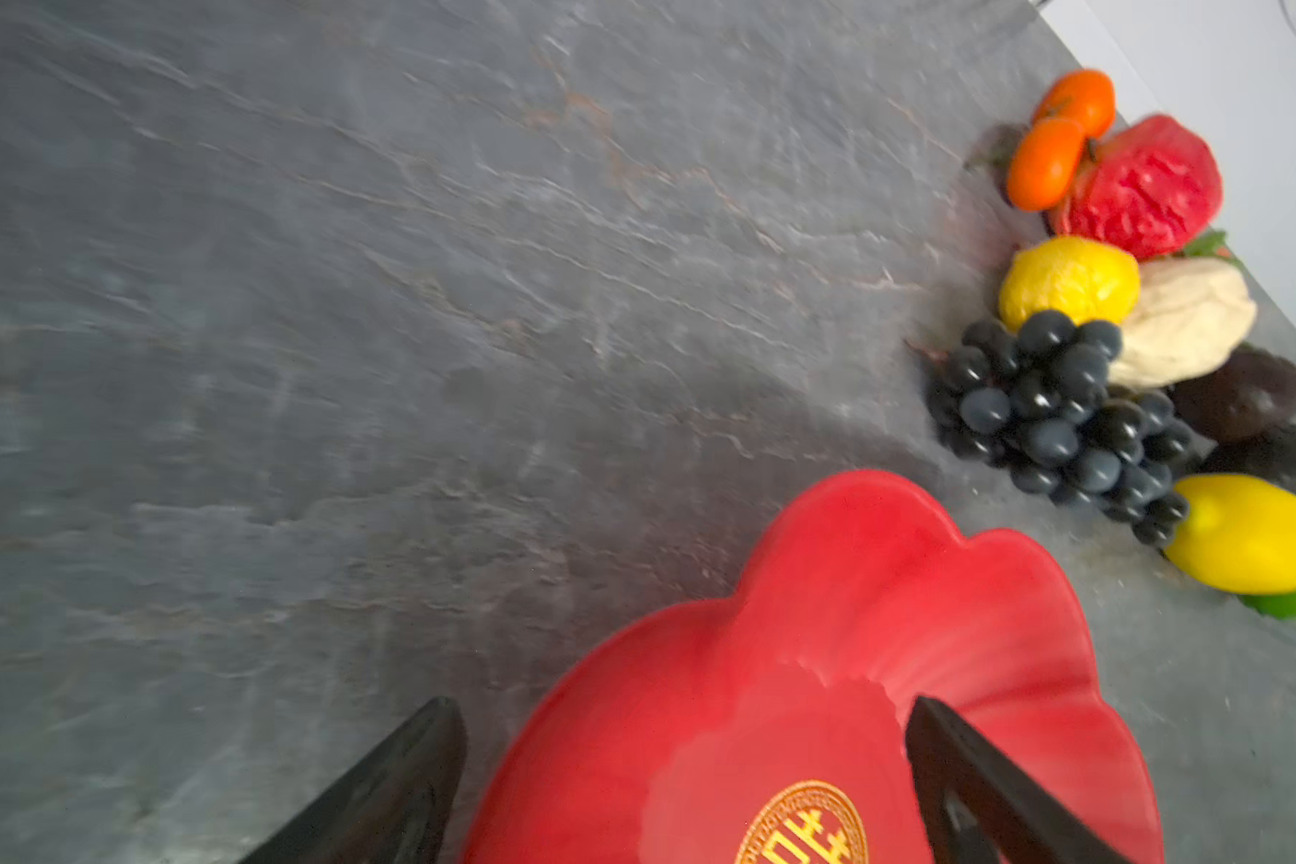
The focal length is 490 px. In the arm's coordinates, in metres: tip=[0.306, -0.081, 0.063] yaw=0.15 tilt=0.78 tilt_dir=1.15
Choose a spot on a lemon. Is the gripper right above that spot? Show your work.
Lemon: at (1076, 276)
Going straight down, the gripper lands at: (595, 646)
Error right in the image ≈ 0.211 m
Error up in the image ≈ 0.141 m
Image right, in the arm's axes = (cos(yaw), sin(yaw)) = (cos(0.15), sin(0.15)) = (0.989, 0.149)
Image up, in the arm's axes = (-sin(yaw), cos(yaw)) = (-0.149, 0.989)
Move = error right × image right + error up × image up = 0.211 × (0.989, 0.149) + 0.141 × (-0.149, 0.989) = (0.188, 0.171) m
New position = tip + move = (0.306, -0.081) + (0.188, 0.171) = (0.494, 0.090) m
Distance to move = √(0.188² + 0.171²) = 0.254 m
Lined up (within 0.02 m)? 0.254 ≥ 0.02, so no
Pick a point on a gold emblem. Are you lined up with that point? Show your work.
Gold emblem: at (805, 831)
Going straight down, the gripper lands at: (595, 646)
Error right in the image ≈ 0.074 m
Error up in the image ≈ -0.062 m
Image right, in the arm's axes = (cos(yaw), sin(yaw)) = (cos(0.15), sin(0.15)) = (0.989, 0.149)
Image up, in the arm's axes = (-sin(yaw), cos(yaw)) = (-0.149, 0.989)
Move = error right × image right + error up × image up = 0.074 × (0.989, 0.149) + (-0.062) × (-0.149, 0.989) = (0.082, -0.050) m
New position = tip + move = (0.306, -0.081) + (0.082, -0.050) = (0.388, -0.131) m
Distance to move = √(0.082² + (-0.050)²) = 0.096 m
Lined up (within 0.02 m)? 0.096 ≥ 0.02, so no
